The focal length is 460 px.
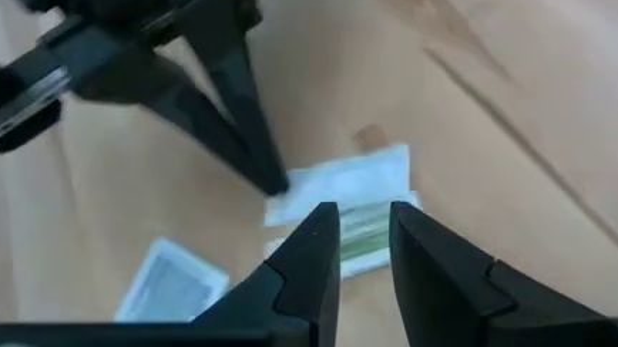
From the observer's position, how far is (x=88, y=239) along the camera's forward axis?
226 mm

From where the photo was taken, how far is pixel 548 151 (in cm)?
14.5

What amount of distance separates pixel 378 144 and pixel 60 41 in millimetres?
115

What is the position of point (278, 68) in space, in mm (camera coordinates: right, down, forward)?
(-14, -48, 210)

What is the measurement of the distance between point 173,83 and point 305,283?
0.381 ft

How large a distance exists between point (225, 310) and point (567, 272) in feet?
0.365

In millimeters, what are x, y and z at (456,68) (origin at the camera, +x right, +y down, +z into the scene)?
(55, -39, 170)

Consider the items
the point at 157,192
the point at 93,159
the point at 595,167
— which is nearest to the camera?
the point at 595,167

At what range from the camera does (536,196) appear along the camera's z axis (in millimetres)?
143

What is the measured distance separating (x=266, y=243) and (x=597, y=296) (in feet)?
0.363

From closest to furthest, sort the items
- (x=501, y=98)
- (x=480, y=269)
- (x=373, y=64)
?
(x=480, y=269) → (x=501, y=98) → (x=373, y=64)

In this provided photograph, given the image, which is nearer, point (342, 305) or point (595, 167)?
point (595, 167)

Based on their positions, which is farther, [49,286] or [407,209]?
[49,286]

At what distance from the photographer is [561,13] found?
0.520ft

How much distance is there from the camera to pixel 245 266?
182 millimetres

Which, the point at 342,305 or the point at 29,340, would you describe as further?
the point at 342,305

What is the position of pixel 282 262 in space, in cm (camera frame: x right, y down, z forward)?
(-0.4, 1.4, 7.6)

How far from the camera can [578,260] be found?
0.132 meters

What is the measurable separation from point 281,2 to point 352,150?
0.094 metres

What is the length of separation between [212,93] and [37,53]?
75mm

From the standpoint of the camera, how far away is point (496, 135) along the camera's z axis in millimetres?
155

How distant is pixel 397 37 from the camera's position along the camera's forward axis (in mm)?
187

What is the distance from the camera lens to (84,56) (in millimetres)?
153
